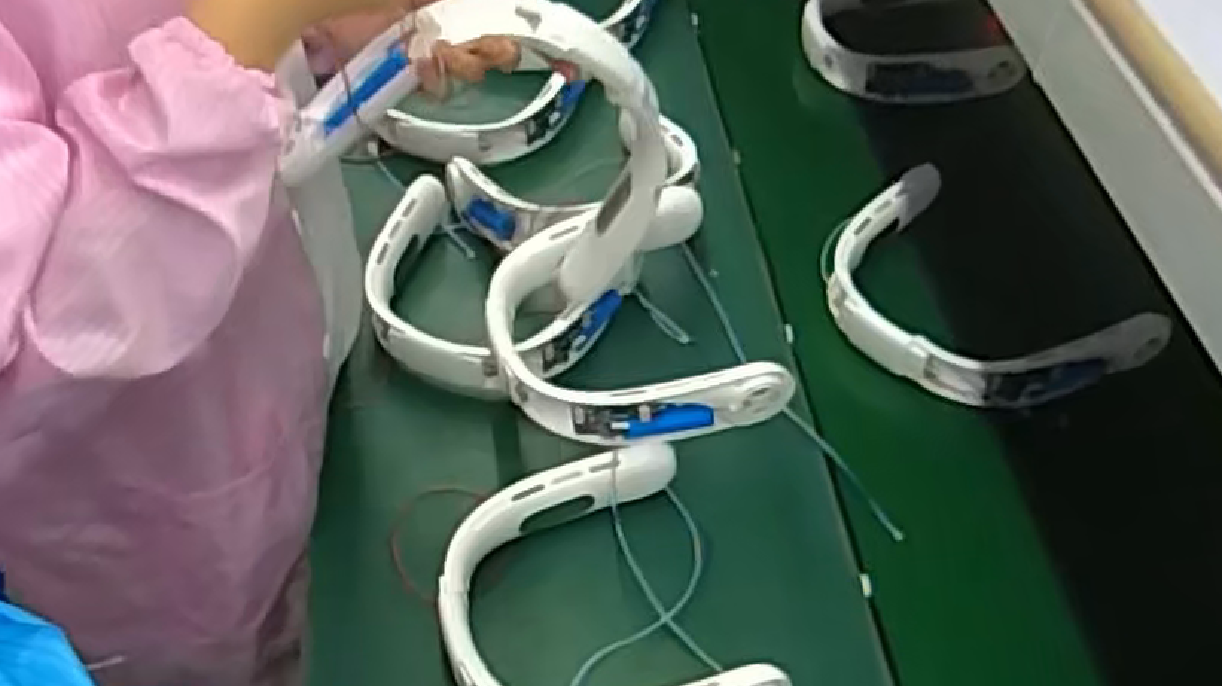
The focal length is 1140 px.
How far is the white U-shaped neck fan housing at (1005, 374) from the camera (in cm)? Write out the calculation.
Opposite edges: (843, 223), (1094, 385)
True size ≈ 26.6 cm
Apparent size = √((1094 - 843)² + (385 - 223)²) = 299 px
Distance from the camera = focal length × true size / apparent size = 1140 × 26.6 / 299 = 101.4 cm
